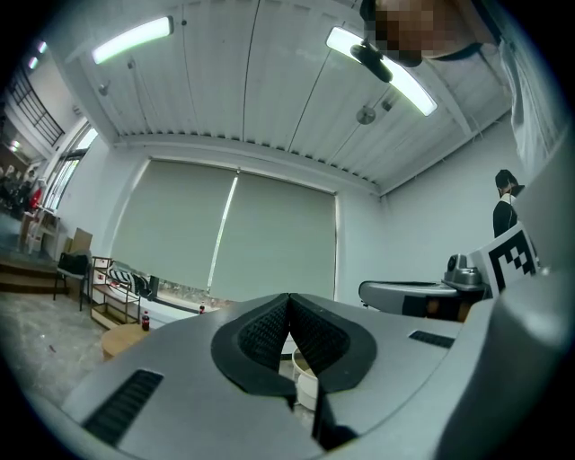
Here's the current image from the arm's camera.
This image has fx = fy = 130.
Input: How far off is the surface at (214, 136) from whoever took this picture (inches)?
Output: Roughly 73.5 in from the viewpoint.
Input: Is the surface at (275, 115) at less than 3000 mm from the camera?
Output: Yes
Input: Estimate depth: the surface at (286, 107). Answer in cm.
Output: About 142.8 cm from the camera.
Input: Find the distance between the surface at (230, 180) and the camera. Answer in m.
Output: The surface at (230, 180) sits about 2.069 m away.
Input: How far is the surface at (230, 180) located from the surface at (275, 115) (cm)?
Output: roughly 120.2 cm
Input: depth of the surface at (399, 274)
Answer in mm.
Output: The depth is 2015 mm.
